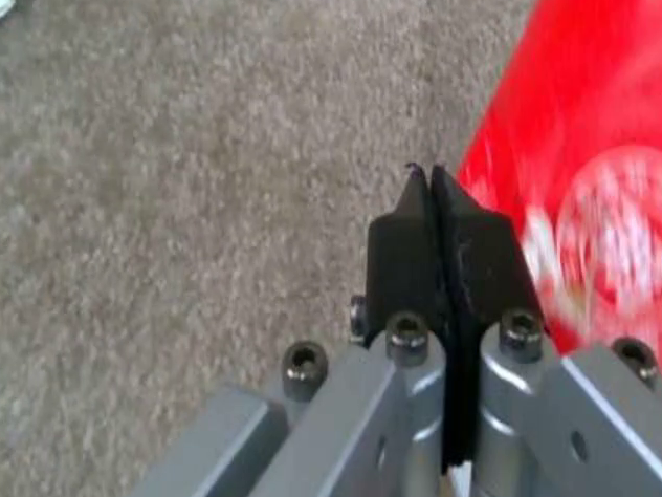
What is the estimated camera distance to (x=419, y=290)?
102 mm

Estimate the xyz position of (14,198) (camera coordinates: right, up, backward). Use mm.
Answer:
(-113, 14, -195)

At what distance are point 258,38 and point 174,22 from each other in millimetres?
36

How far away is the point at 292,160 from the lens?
20.9cm

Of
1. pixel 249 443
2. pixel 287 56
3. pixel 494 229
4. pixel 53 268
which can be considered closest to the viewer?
pixel 249 443

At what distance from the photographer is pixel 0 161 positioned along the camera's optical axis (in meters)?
0.199

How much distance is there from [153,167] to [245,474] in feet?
0.485

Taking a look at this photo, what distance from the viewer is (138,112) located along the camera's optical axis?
210 millimetres

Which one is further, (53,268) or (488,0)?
(488,0)

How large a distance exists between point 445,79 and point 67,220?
16.0 cm

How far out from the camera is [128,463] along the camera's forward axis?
170 mm

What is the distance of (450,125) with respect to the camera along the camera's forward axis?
220 mm

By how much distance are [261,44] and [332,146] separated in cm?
5.0

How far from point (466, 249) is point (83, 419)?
13.2 cm

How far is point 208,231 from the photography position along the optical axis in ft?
0.646

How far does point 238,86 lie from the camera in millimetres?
218

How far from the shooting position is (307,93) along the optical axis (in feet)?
0.722

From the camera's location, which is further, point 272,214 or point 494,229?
point 272,214

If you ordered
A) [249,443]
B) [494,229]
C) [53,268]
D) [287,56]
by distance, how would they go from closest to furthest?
1. [249,443]
2. [494,229]
3. [53,268]
4. [287,56]

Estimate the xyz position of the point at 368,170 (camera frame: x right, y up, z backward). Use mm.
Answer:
(16, 25, -210)

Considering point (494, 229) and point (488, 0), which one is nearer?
point (494, 229)

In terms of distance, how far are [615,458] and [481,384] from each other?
2.8 centimetres

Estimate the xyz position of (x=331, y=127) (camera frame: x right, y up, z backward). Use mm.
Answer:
(0, 39, -215)
